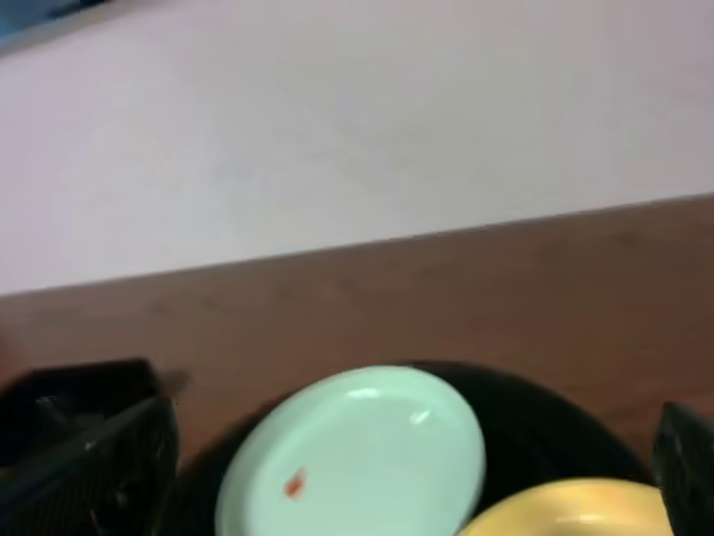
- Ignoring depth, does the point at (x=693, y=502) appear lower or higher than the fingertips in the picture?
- lower
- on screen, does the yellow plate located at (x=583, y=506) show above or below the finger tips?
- below
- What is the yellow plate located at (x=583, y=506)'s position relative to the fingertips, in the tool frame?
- right: 3.8 inches, then down: 6.3 inches, then forward: 4.5 inches
